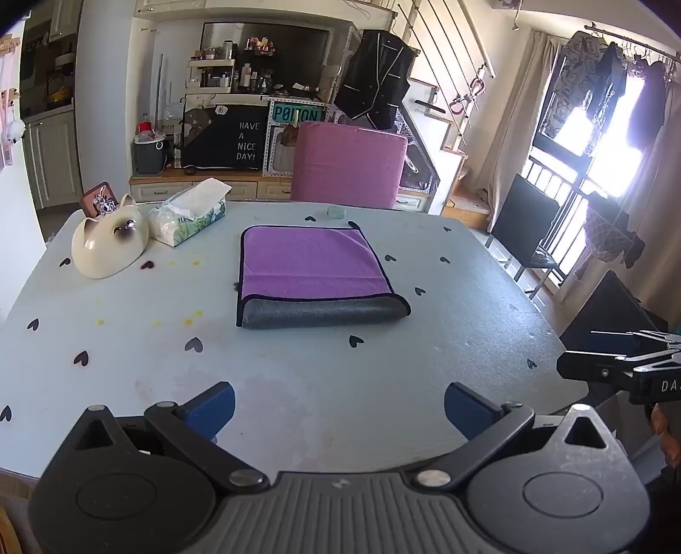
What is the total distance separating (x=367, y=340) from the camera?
0.525 metres

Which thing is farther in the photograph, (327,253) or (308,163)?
(308,163)

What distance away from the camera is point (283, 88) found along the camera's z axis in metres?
1.967

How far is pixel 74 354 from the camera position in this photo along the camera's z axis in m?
0.364

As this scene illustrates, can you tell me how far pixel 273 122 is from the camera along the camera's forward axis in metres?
1.846

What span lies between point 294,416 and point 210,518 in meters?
0.369

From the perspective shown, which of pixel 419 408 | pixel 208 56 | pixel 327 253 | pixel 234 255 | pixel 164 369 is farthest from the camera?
pixel 208 56

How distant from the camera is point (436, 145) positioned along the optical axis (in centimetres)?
220.1

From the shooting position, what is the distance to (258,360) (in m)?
0.453

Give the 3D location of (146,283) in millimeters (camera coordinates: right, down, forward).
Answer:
(-356, -51, 508)

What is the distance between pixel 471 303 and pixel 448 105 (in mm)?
2091

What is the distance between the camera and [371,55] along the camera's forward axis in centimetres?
156.7

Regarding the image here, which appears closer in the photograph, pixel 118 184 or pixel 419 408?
pixel 419 408

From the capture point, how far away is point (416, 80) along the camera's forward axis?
177.5cm

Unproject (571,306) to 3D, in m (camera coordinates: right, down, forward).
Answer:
(1.916, -0.034, 2.114)

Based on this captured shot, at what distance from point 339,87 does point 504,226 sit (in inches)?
56.00

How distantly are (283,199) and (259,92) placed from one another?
2.802 ft

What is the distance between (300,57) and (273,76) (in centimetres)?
27.4

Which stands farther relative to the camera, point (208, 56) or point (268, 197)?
point (268, 197)

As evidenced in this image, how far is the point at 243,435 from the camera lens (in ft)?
1.197

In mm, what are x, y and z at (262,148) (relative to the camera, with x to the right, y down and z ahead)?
(-549, -1164, 2020)

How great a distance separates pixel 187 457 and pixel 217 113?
2334mm

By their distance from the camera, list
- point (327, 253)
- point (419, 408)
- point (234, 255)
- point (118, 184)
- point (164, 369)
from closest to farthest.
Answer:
point (164, 369) < point (419, 408) < point (234, 255) < point (327, 253) < point (118, 184)
